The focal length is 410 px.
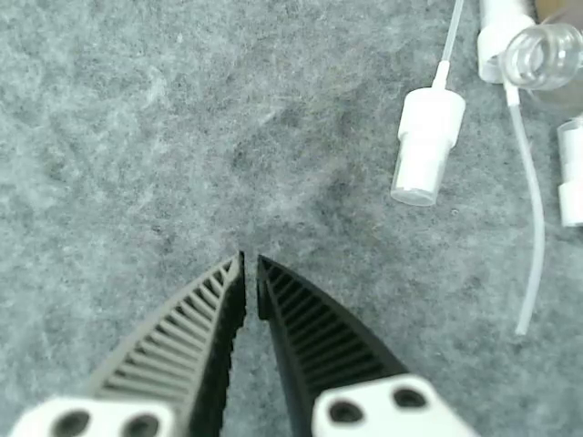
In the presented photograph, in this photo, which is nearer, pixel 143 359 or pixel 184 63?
pixel 143 359

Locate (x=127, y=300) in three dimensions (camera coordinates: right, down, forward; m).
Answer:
(-0.058, 0.028, 0.147)

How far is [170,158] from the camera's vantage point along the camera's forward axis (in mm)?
158

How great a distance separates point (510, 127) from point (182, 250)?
141mm

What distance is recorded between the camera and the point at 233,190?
0.514 feet

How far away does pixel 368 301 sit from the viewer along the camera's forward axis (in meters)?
0.152

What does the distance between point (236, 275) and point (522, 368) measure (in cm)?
11.1

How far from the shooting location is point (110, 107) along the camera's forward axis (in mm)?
160

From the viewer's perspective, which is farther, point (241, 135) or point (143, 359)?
point (241, 135)

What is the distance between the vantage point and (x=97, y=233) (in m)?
0.151

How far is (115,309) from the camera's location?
5.75 inches

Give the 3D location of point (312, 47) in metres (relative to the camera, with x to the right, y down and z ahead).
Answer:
(0.009, -0.072, 0.170)

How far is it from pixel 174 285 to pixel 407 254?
8.7 cm

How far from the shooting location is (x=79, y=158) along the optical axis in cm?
15.6

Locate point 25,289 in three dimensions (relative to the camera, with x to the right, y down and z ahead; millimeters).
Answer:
(-94, 24, 146)

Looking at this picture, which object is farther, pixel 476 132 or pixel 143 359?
pixel 476 132

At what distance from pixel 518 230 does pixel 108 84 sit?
17.1 cm

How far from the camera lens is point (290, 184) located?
158 millimetres

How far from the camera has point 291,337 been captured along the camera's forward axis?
9.9cm

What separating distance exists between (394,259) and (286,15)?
0.110 metres

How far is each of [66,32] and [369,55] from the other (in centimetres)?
12.4
